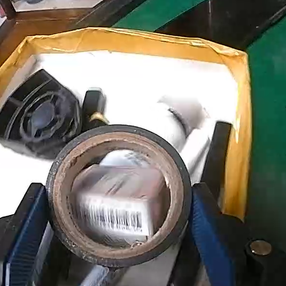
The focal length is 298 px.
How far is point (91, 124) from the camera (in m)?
0.196
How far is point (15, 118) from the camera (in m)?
0.200
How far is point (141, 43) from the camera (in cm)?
21.4
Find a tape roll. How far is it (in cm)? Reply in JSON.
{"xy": [67, 235], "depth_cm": 10.3}
